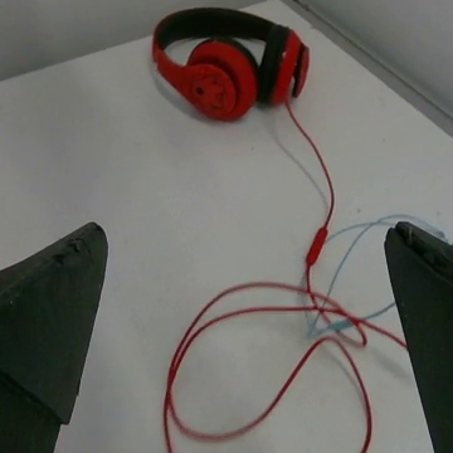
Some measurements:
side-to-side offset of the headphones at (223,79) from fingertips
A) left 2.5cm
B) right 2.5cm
A
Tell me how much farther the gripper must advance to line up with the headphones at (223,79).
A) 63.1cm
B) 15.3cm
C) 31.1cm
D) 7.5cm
C
